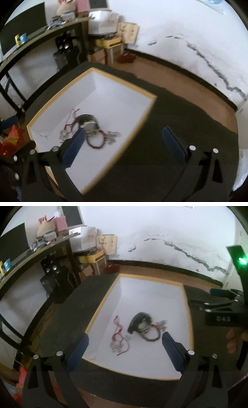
viewer distance to the black watch at 87,118 (cm):
24
the surface at 110,116 distance from lens (cm):
32
camera range to the dark table mat at 178,124 (cm):
30
sensor-to-surface at 166,51 distance (cm):
121
lens-to-surface at 153,69 distance (cm):
130
the surface at 79,97 distance from viewpoint (cm):
33
measured depth of the surface at 134,71 (cm):
125
